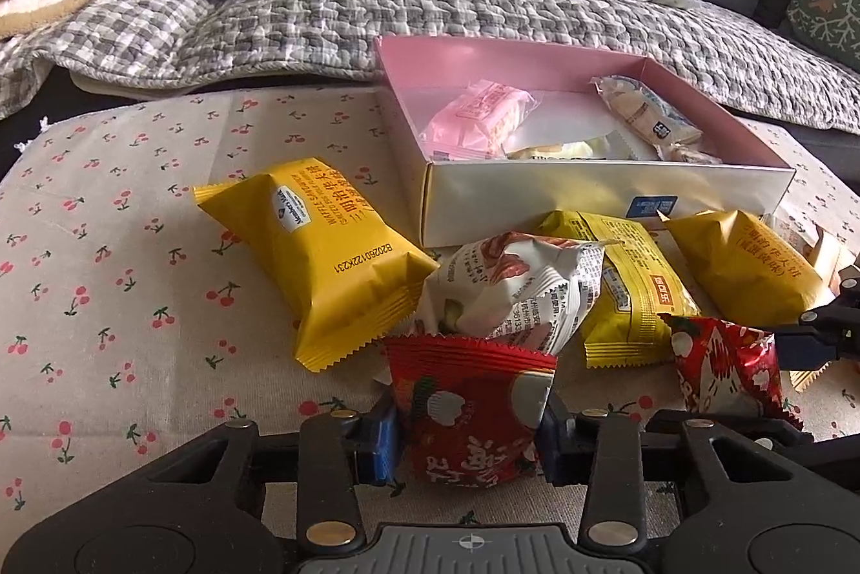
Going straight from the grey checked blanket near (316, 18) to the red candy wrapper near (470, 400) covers 14.9 inches.
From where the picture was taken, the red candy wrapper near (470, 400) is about 4.7 inches away.
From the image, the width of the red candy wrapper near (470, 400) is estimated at 1.5 inches.
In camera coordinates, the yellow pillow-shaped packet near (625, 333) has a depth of 7.2 inches.
